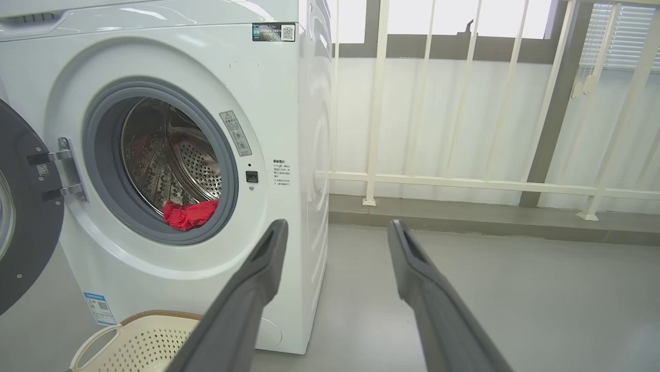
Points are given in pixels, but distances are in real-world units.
Tell me how far it is between point column 457, row 17 and point column 270, row 206.
The distance is about 46.2in.

which is deeper point column 171, row 283 or point column 457, row 17
Point column 457, row 17.

Point column 270, row 206 or point column 580, row 74: which one is farther away from the camera?
Looks like point column 580, row 74.

Of point column 447, row 57 and point column 283, row 48, which sits deeper in the scene?
Point column 447, row 57 is the farther one.

What's the z-distance of point column 532, row 26 from the camera?
The camera is 40.7in from point column 532, row 26.

If you measured straight from point column 532, row 26 to point column 283, row 48 with a ruler, what would you get?
approx 49.1in

